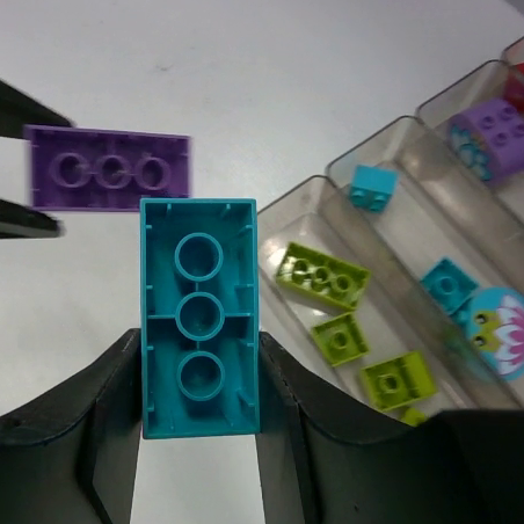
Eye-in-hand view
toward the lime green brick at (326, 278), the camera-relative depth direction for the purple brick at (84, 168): farther
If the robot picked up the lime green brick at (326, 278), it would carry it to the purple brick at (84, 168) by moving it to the left in the frame.
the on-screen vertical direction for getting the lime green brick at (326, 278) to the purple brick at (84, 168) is up
